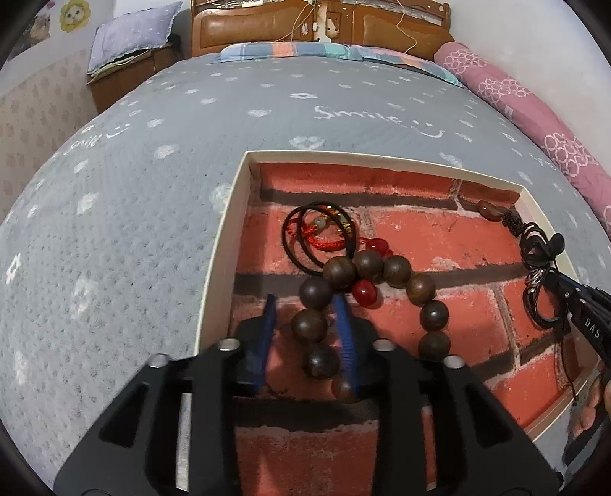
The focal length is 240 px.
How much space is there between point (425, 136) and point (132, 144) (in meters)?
0.473

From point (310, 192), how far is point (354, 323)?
0.134 m

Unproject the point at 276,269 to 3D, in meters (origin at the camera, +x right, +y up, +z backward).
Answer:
(-0.019, -0.017, -0.152)

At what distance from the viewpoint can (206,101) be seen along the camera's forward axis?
393mm

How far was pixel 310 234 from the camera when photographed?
169 millimetres

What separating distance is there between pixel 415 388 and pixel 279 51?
1209mm

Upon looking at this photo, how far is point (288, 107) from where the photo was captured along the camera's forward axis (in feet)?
1.152

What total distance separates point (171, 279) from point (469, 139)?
525mm

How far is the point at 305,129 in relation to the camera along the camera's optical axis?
11.48 inches

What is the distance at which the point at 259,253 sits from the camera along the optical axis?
6.28 inches

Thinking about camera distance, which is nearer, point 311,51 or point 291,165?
point 291,165

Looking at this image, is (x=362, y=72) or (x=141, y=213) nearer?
(x=141, y=213)

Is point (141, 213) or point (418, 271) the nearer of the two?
point (418, 271)

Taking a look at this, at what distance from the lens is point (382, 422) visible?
0.151 feet

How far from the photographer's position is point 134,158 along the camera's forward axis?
249mm

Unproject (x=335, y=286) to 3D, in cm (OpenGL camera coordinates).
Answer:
(1.7, -2.5, -13.3)

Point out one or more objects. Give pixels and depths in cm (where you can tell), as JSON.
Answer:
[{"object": "brown wooden bead bracelet", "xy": [433, 314]}, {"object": "white-rimmed box", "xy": [219, 244], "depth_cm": 12.4}]

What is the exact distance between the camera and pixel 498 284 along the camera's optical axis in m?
0.148
